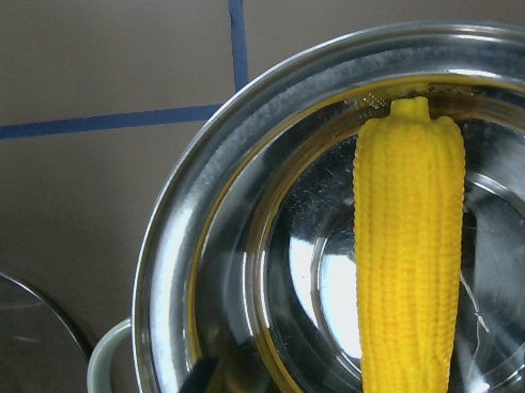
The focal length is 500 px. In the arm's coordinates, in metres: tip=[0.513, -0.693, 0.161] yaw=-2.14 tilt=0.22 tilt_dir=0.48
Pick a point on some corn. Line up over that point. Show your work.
Corn: pixel (408, 175)
Going straight down, the gripper lands at: (391, 311)
Gap right in the picture ≈ 0.009 m
Gap up in the picture ≈ 0.064 m
Picture right, in the arm's axes = (cos(yaw), sin(yaw)) = (cos(-2.14), sin(-2.14)) = (-0.539, -0.842)
Picture up, in the arm's axes = (-sin(yaw), cos(yaw)) = (0.842, -0.539)
Move = gap right * picture right + gap up * picture up = 0.009 * (-0.539, -0.842) + 0.064 * (0.842, -0.539) = (0.049, -0.042) m
Goal = tip + move = (0.513, -0.693) + (0.049, -0.042) = (0.562, -0.735) m
Distance to move = sqrt(0.049^2 + (-0.042)^2) = 0.065 m
Lined up before the move (within 0.02 m)? 0.065 >= 0.02, so no
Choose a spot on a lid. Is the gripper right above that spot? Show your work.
Lid: pixel (247, 271)
Going straight down, the gripper lands at: (391, 311)
Gap right in the picture ≈ -0.078 m
Gap up in the picture ≈ 0.016 m
Picture right, in the arm's axes = (cos(yaw), sin(yaw)) = (cos(-2.14), sin(-2.14)) = (-0.539, -0.842)
Picture up, in the arm's axes = (-sin(yaw), cos(yaw)) = (0.842, -0.539)
Move = gap right * picture right + gap up * picture up = -0.078 * (-0.539, -0.842) + 0.016 * (0.842, -0.539) = (0.056, 0.057) m
Goal = tip + move = (0.513, -0.693) + (0.056, 0.057) = (0.569, -0.636) m
Distance to move = sqrt(0.056^2 + 0.057^2) = 0.080 m
Lined up (within 0.02 m)? 0.080 >= 0.02, so no
